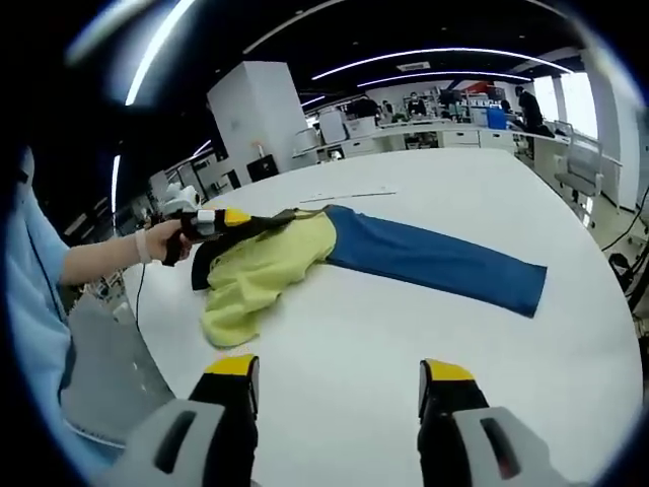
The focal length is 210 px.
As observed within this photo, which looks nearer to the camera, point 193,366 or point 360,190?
point 193,366

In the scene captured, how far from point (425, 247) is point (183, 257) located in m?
0.410

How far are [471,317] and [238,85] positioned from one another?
11.538 ft

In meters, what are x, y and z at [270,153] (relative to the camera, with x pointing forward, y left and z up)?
(2.602, 0.894, 1.444)

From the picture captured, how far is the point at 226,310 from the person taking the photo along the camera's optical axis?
9.93 inches

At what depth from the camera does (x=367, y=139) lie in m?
2.105

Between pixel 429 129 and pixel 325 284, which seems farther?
pixel 429 129

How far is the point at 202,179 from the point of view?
483.8cm

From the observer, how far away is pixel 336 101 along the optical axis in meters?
5.170

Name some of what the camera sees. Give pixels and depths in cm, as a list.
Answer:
- white table (426,335): 18.1 cm
- dark sleeve (254,221): 36.3 cm
- thin marked strip (345,193): 57.7 cm
- blue sleeve (436,259): 25.8 cm

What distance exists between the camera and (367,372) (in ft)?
0.555

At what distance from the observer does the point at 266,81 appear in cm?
221.4

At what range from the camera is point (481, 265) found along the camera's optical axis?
223 millimetres

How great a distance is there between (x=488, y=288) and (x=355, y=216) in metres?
0.275

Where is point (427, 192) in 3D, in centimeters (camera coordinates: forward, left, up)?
(44.0, -21.1, 15.1)

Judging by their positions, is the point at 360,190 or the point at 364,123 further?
the point at 364,123

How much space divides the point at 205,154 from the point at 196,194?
19.546 feet

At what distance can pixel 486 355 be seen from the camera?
0.138 metres
